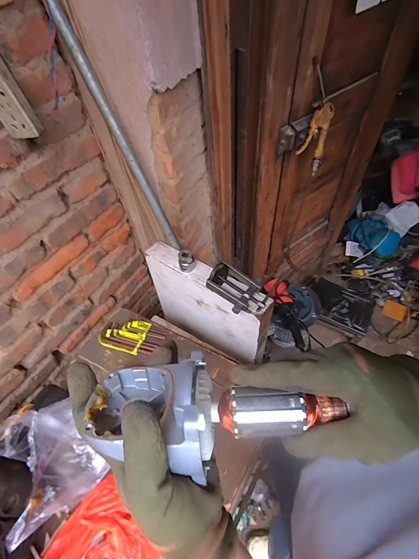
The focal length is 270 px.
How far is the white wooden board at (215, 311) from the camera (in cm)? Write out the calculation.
Edge pixels: (145, 258), (268, 327)
True span ~ 39.2 cm
Apparent span = sqrt((268 - 145)**2 + (327 - 258)**2) = 141 px
Depth = focal length * true span / apparent span = 270 * 39.2 / 141 = 75.1 cm
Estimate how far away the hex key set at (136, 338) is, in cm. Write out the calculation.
Edge pixels: (104, 329), (164, 345)
True span ~ 16.1 cm
Apparent span = sqrt((164 - 104)**2 + (345 - 329)**2) = 62 px
Depth = focal length * true span / apparent span = 270 * 16.1 / 62 = 70.1 cm
